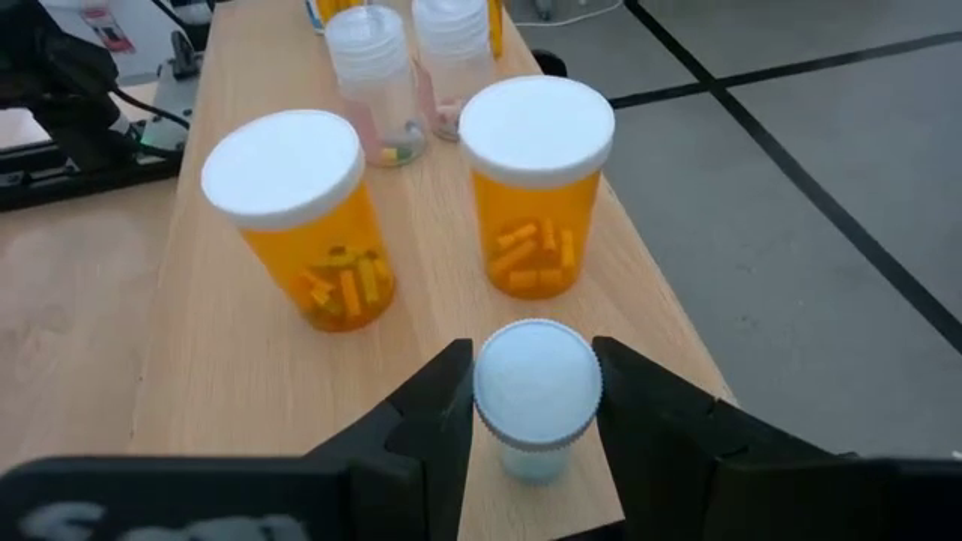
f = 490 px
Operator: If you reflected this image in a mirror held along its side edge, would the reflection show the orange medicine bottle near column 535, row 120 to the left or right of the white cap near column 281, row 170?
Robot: left
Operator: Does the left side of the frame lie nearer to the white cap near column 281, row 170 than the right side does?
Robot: yes
